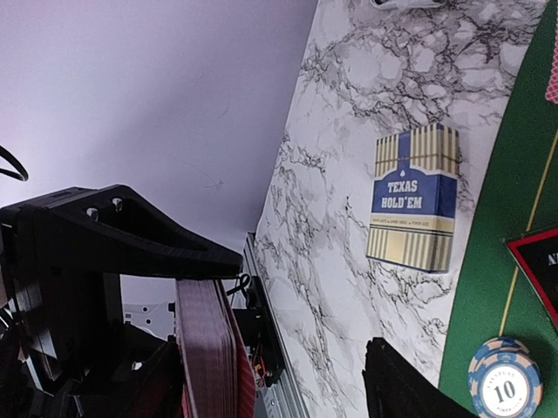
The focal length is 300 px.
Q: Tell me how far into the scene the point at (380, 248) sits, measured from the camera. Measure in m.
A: Roughly 0.198 m.
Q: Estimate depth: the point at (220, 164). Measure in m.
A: Roughly 0.551 m.
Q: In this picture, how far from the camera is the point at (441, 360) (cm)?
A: Roughly 14.8 cm.
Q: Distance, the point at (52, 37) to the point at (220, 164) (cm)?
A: Roughly 39.7 cm.
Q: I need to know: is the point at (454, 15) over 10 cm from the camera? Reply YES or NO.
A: YES.
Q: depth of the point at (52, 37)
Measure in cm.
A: Roughly 36.1 cm.
